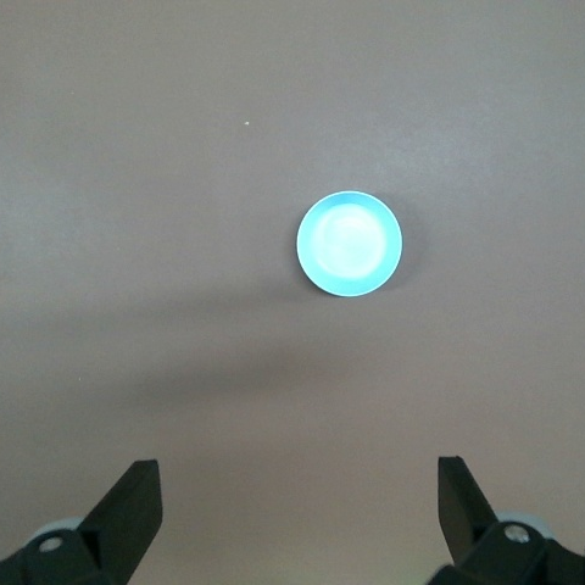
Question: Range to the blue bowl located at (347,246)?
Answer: I'd say 575 mm.

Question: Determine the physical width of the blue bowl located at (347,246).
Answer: Looks like 124 mm.

